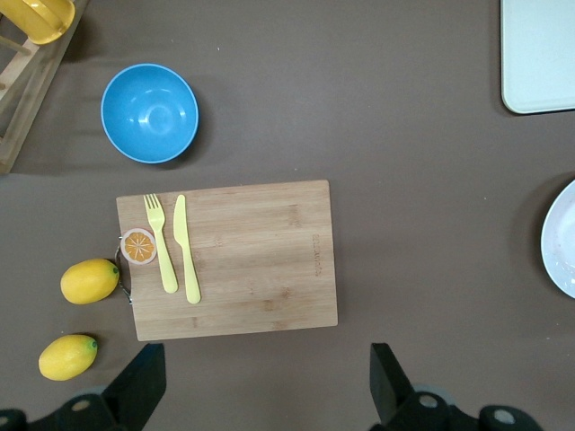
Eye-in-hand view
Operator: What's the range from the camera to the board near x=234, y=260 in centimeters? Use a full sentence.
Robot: Looking through the camera, the board near x=234, y=260 is about 55 cm away.
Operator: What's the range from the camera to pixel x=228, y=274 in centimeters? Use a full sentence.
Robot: Looking through the camera, pixel x=228, y=274 is about 56 cm away.
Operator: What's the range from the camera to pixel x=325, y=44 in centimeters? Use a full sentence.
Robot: Looking through the camera, pixel x=325, y=44 is about 52 cm away.
